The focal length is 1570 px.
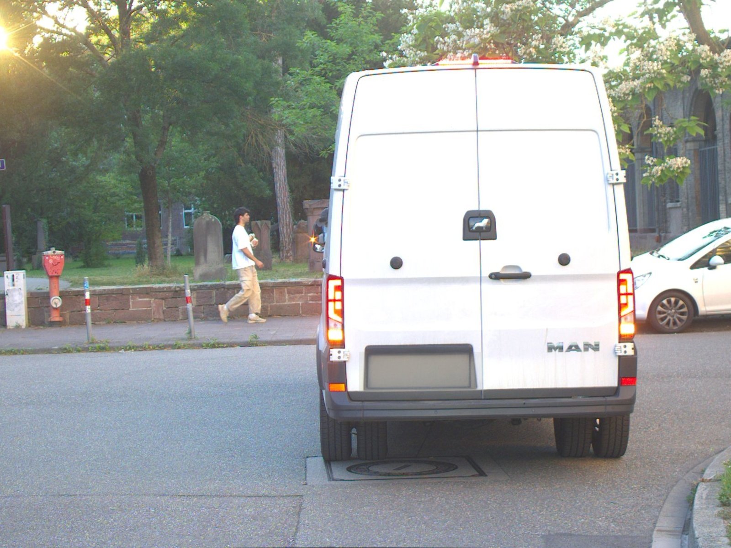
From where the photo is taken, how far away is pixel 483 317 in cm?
942

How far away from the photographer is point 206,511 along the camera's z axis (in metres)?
8.79

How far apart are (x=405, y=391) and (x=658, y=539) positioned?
1.93 meters

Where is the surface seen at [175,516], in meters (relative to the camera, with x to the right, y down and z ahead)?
(-1.05, 1.33, 8.60)

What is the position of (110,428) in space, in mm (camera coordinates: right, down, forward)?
(-2080, 1251, 12746)

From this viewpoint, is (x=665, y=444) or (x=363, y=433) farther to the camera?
(x=665, y=444)

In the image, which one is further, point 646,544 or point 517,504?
point 517,504

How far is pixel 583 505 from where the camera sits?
8.95 meters

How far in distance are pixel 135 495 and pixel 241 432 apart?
3.03m

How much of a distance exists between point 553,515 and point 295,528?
1458 millimetres

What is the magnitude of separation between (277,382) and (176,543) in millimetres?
8333

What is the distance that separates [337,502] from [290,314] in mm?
16750

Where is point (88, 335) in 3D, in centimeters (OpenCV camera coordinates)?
(-426, 94, 2405)

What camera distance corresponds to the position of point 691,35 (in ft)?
89.2

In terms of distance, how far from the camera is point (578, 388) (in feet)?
30.8

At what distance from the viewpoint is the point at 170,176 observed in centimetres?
4622

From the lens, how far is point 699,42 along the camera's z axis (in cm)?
2262

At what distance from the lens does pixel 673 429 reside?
12183mm

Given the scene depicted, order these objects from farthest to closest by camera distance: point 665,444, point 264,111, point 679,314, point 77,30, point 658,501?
point 264,111
point 77,30
point 679,314
point 665,444
point 658,501

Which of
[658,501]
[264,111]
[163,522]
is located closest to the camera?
[163,522]

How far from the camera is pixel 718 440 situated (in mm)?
11589

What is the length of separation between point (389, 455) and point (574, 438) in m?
1.24
